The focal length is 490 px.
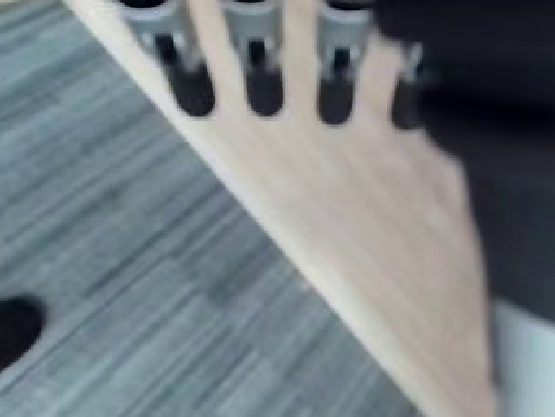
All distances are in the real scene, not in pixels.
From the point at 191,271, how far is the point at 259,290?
0.311 ft

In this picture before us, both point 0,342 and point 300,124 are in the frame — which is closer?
point 0,342

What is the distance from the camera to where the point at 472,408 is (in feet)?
2.292

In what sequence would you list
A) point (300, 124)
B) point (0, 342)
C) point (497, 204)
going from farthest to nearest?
1. point (300, 124)
2. point (0, 342)
3. point (497, 204)

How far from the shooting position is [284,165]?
0.649 m

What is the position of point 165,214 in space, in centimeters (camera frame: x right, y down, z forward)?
(-13.9, 0.6, 63.7)

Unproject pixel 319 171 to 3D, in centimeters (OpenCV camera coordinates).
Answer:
(5.8, -5.1, 66.7)

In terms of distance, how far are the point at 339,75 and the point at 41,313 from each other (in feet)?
1.756

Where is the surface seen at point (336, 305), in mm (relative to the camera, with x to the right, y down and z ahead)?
(84, 137, 695)

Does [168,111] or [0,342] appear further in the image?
[168,111]

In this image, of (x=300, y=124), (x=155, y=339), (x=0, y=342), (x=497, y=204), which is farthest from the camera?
(x=300, y=124)

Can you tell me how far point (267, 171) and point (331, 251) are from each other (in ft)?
0.442

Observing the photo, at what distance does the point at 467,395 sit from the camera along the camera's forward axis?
27.51 inches

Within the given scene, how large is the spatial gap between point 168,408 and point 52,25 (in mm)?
474

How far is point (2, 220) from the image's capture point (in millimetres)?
567

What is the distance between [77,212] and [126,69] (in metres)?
0.192

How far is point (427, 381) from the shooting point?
2.259 feet

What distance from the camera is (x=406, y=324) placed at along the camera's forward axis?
678 mm

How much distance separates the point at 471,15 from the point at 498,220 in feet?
0.070

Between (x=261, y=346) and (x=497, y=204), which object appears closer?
(x=497, y=204)

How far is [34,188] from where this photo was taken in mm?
585

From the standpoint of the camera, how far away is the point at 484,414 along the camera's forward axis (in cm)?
70.6

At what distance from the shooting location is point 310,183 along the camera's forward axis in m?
0.658
